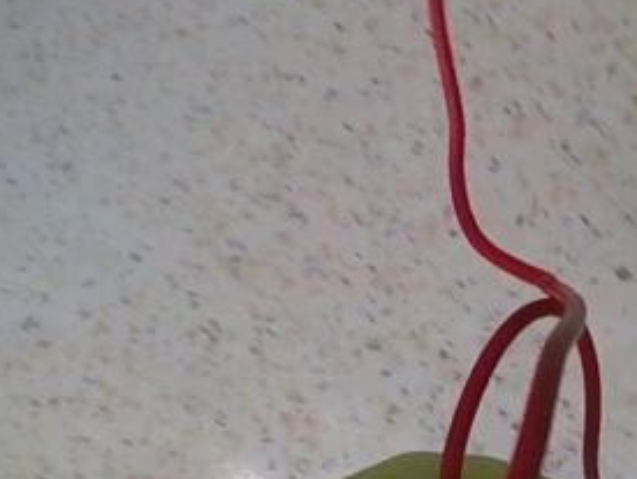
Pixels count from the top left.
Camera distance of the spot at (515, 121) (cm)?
~24 centimetres
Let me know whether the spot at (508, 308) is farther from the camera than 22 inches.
Nope
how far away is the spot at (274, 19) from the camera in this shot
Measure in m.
~0.29 metres
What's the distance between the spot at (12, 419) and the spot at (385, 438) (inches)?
~5 inches
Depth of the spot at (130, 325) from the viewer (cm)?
~29 centimetres
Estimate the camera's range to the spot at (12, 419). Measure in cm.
~31 centimetres
